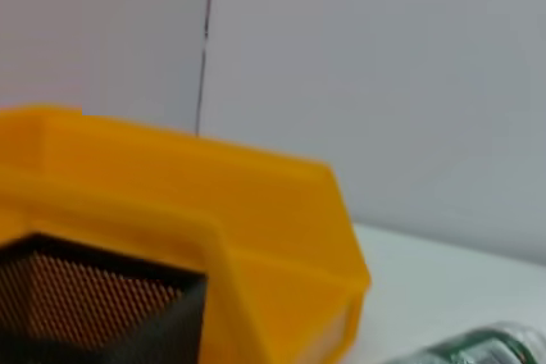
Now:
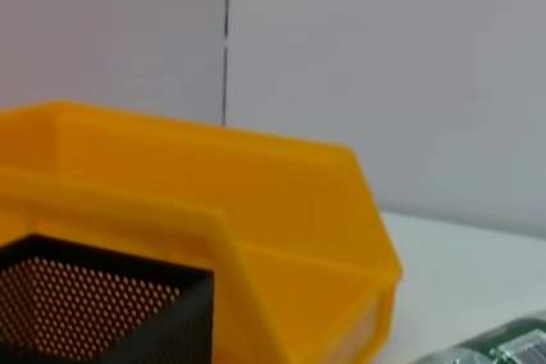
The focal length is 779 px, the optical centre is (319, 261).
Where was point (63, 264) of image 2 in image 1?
[64, 262]
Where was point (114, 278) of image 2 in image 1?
[114, 277]
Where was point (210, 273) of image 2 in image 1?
[203, 276]
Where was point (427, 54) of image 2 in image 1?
[397, 75]
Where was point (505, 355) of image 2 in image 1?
[466, 361]
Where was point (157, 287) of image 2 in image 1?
[156, 287]
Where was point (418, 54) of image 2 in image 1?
[388, 74]
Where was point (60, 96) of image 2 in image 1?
[44, 98]
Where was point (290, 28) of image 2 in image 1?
[266, 42]
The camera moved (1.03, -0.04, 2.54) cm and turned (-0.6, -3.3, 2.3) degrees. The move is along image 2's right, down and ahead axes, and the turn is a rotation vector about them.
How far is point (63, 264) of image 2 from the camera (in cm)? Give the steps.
Same point in image 1: (64, 262)
Lens distortion: small
With the camera's turn undone = (64, 262) rotated by (0.6, 3.3, -2.3) degrees = (113, 263)
Parallax in x = 113 - 63 = 50 px
Pixels from centre = 113 - 319 = -206 px
Depth = (focal length * move right - pixels from centre * move ahead) / parallax = (779 * 1.03 - (-206) * 2.54) / 50 = (802.37 - (-523.24)) / 50 = 1325.61 / 50 = 26.5 cm
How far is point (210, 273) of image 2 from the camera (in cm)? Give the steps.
Same point in image 1: (203, 276)
Lens distortion: small
With the camera's turn undone = (203, 276) rotated by (0.6, 3.3, -2.3) degrees = (249, 271)
Parallax in x = 249 - 210 = 39 px
Pixels from centre = 249 - 319 = -70 px
Depth = (focal length * move right - pixels from centre * move ahead) / parallax = (779 * 1.03 - (-70) * 2.54) / 39 = (802.37 - (-177.8)) / 39 = 980.17 / 39 = 25.1 cm
